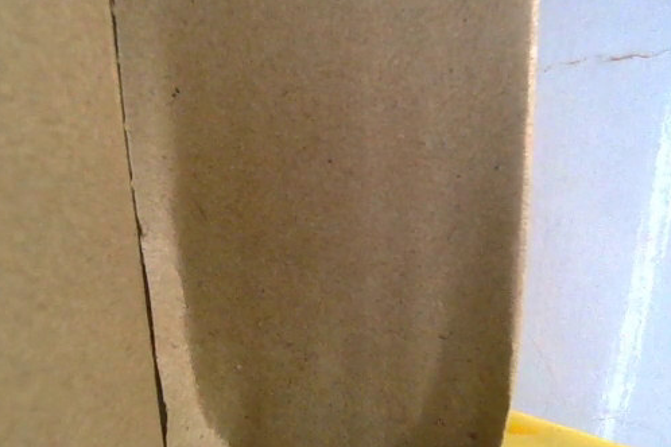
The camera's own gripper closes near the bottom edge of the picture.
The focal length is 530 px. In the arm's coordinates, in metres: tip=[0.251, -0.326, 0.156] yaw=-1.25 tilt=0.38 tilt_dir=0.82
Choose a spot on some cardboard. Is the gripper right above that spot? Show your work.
Cardboard: pixel (325, 67)
Where the gripper would land: (327, 429)
Error right in the picture ≈ 0.006 m
Error up in the picture ≈ 0.057 m
Picture right, in the arm's axes = (cos(yaw), sin(yaw)) = (cos(-1.25), sin(-1.25)) = (0.315, -0.949)
Picture up, in the arm's axes = (-sin(yaw), cos(yaw)) = (0.949, 0.315)
Move = error right × picture right + error up × picture up = 0.006 × (0.315, -0.949) + 0.057 × (0.949, 0.315) = (0.056, 0.012) m
Goal = tip + move = (0.251, -0.326) + (0.056, 0.012) = (0.307, -0.314) m
Distance to move = √(0.056² + 0.012²) = 0.057 m
Lined up (within 0.02 m)? 0.057 ≥ 0.02, so no
